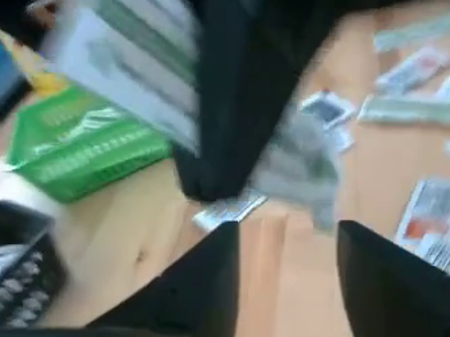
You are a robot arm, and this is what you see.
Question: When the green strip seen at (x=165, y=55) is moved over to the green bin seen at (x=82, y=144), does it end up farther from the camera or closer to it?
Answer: farther

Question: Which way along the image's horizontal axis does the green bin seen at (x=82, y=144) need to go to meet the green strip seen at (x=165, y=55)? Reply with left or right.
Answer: right

